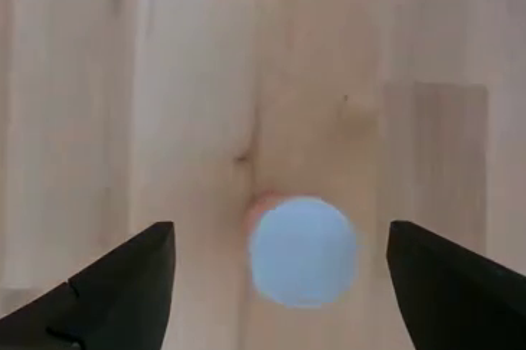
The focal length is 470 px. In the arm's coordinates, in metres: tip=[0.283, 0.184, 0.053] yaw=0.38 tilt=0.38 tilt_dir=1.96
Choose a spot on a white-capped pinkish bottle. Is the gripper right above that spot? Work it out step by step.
White-capped pinkish bottle: pixel (299, 252)
Where the gripper would land: (294, 246)
Gap right in the picture ≈ 0.001 m
Gap up in the picture ≈ -0.001 m
Picture right, in the arm's axes = (cos(yaw), sin(yaw)) = (cos(0.38), sin(0.38)) = (0.929, 0.371)
Picture up, in the arm's axes = (-sin(yaw), cos(yaw)) = (-0.371, 0.929)
Move = gap right * picture right + gap up * picture up = 0.001 * (0.929, 0.371) + (-0.001) * (-0.371, 0.929) = (0.001, -0.001) m
Target = tip + move = (0.283, 0.184) + (0.001, -0.001) = (0.284, 0.183) m
Distance to move = sqrt(0.001^2 + (-0.001)^2) = 0.001 m
Lined up (within 0.02 m)? 0.001 < 0.02, so yes
